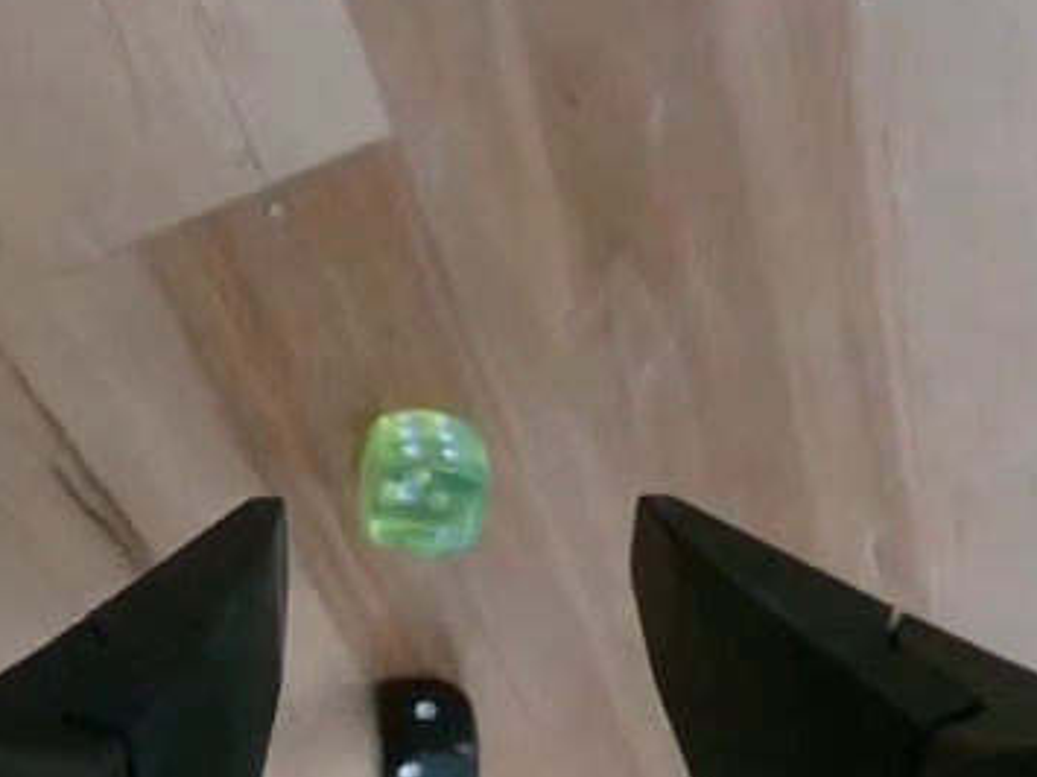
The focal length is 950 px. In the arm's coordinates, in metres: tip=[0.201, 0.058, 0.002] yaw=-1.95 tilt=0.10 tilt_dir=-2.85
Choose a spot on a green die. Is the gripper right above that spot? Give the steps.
Green die: pixel (422, 483)
Spot straight below the gripper: (464, 479)
Error right in the picture ≈ -0.005 m
Error up in the picture ≈ 0.000 m
Picture right, in the arm's axes = (cos(yaw), sin(yaw)) = (cos(-1.95), sin(-1.95)) = (-0.370, -0.929)
Picture up, in the arm's axes = (-sin(yaw), cos(yaw)) = (0.929, -0.370)
Move = error right × picture right + error up × picture up = -0.005 × (-0.370, -0.929) + 0.000 × (0.929, -0.370) = (0.002, 0.005) m
New position = tip + move = (0.201, 0.058) + (0.002, 0.005) = (0.203, 0.063) m
Distance to move = √(0.002² + 0.005²) = 0.005 m
Lined up (within 0.02 m)? 0.005 < 0.02, so yes
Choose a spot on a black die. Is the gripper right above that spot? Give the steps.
Black die: pixel (425, 746)
Spot straight below the gripper: (464, 479)
Error right in the picture ≈ -0.005 m
Error up in the picture ≈ -0.044 m
Picture right, in the arm's axes = (cos(yaw), sin(yaw)) = (cos(-1.95), sin(-1.95)) = (-0.370, -0.929)
Picture up, in the arm's axes = (-sin(yaw), cos(yaw)) = (0.929, -0.370)
Move = error right × picture right + error up × picture up = -0.005 × (-0.370, -0.929) + (-0.044) × (0.929, -0.370) = (-0.039, 0.021) m
New position = tip + move = (0.201, 0.058) + (-0.039, 0.021) = (0.162, 0.079) m
Distance to move = √((-0.039)² + 0.021²) = 0.044 m
Lined up (within 0.02 m)? 0.044 ≥ 0.02, so no
